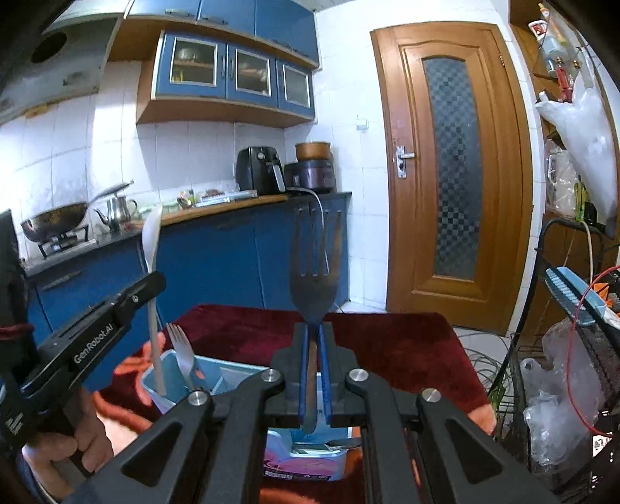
### What's the z-distance of the surface at <119, 185> from the camera? Tell me briefly.
I'd say 59.5 centimetres.

### Taking depth into account, what's the distance between the surface at <407, 226> and the surface at <119, 185>? Tell me briefly.
Around 136.8 centimetres, point to point.

### What's the spatial distance between the surface at <461, 286> and the surface at <456, 207>? Tell me briefly.
About 44.4 centimetres.

### Please give distance of the surface at <284, 184> from the surface at <278, 361>. Tell me briefly.
Around 115.7 centimetres.

### How far away does the surface at <456, 207> sit from the point where this was shot? Tell me briefly.
About 106.0 centimetres from the camera.

